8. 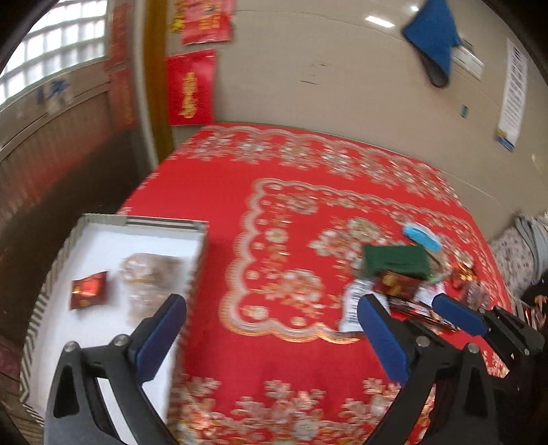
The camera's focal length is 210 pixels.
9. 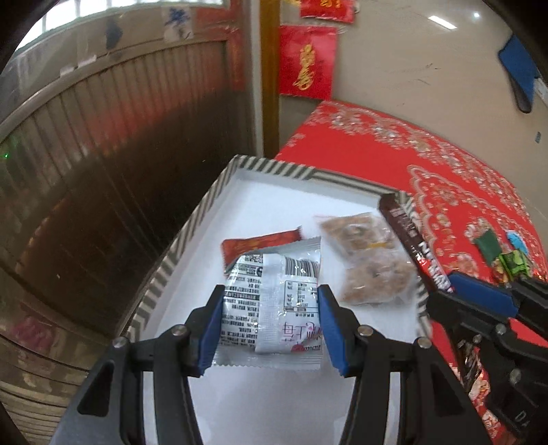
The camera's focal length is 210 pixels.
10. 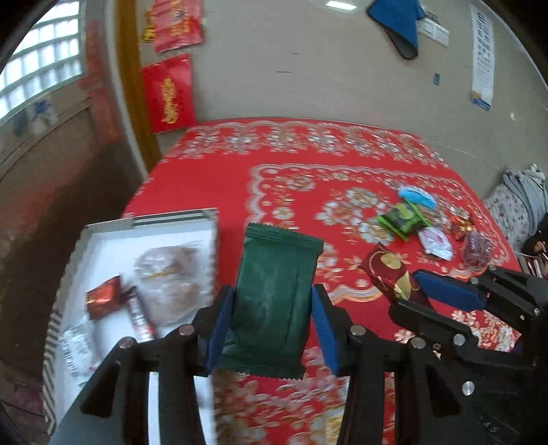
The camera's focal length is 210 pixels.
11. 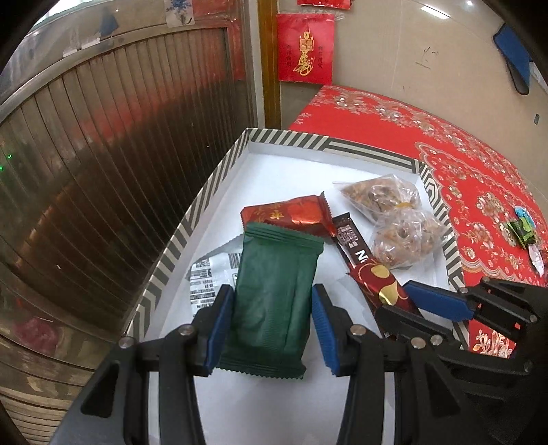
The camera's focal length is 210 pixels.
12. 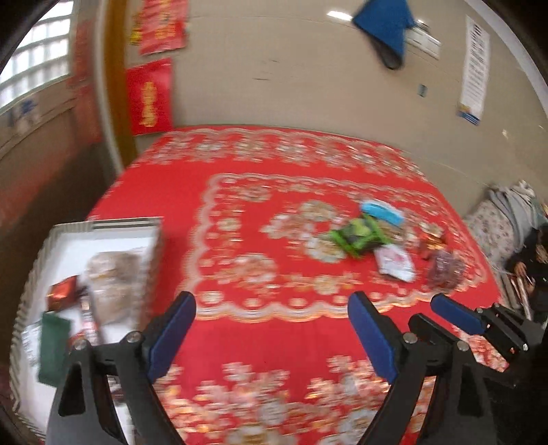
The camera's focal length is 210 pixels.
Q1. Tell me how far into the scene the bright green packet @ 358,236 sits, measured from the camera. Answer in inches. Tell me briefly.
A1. Roughly 10.6 in from the viewpoint.

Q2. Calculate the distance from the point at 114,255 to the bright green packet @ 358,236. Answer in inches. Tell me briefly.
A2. Approximately 12.1 in.

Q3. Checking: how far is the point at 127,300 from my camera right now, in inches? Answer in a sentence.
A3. Its depth is about 6.7 in.

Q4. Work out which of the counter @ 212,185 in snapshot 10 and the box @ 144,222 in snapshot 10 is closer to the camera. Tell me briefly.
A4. Going with the box.

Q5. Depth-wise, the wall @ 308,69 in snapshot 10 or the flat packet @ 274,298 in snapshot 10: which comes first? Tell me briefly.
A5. The flat packet, I think.

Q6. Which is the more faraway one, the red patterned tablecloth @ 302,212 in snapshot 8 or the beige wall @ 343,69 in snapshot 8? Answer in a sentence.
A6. The beige wall is farther.

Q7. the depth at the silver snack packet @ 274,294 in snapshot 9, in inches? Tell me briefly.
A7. Estimated at 4.3 in.

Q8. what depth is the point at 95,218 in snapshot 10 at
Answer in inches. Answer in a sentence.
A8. The depth is 17.1 in.

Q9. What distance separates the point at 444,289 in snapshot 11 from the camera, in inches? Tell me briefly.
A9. 4.0 in or so.

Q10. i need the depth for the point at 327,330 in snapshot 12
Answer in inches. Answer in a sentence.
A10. Its depth is about 8.0 in.

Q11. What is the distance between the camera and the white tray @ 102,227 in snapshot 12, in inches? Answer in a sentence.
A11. I'd say 9.3 in.

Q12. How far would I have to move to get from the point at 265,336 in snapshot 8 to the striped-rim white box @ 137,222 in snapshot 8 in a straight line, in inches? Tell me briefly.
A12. Roughly 8.8 in.

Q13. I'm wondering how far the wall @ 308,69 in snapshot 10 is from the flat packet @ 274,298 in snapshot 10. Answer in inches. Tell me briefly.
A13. 26.2 in

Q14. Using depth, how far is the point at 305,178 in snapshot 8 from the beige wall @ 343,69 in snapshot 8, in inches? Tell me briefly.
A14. Around 15.7 in, point to point.

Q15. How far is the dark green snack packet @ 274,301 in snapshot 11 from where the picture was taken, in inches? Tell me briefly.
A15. Maybe 4.5 in.

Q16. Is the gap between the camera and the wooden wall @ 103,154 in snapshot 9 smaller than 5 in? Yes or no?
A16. No

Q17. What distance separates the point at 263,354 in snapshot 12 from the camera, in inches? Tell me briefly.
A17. About 7.2 in from the camera.

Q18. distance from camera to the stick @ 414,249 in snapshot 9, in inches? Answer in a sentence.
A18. The camera is 3.9 in from the stick @ 414,249 in snapshot 9.

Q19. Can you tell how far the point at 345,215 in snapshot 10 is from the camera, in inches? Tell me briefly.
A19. Close to 11.9 in.

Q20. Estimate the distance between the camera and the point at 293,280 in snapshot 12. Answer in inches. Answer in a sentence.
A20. The point at 293,280 in snapshot 12 sits about 9.6 in away.

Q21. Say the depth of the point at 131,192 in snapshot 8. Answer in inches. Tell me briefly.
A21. Around 23.0 in.

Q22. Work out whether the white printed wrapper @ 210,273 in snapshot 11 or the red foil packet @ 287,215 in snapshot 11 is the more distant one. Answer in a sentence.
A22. The red foil packet is further away.

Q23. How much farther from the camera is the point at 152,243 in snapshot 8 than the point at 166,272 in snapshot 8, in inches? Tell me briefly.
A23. Approximately 2.2 in.

